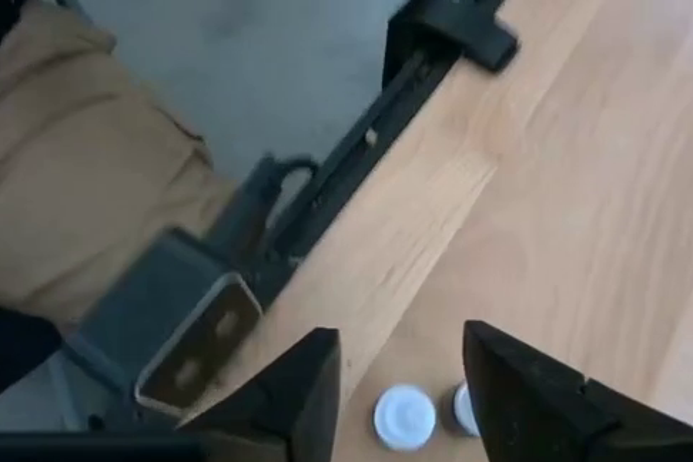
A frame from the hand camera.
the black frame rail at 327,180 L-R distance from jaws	2.5cm to the left.
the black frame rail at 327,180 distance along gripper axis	10.7cm.
